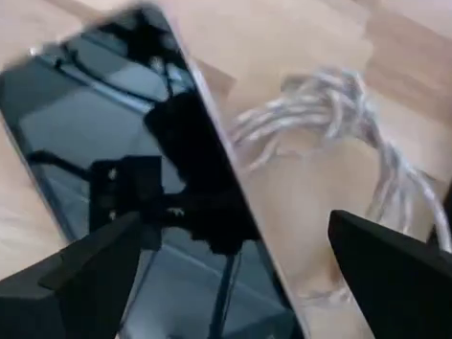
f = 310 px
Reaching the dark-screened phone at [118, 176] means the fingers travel 1.7 inches to the left, 0.6 inches up and 0.3 inches forward.
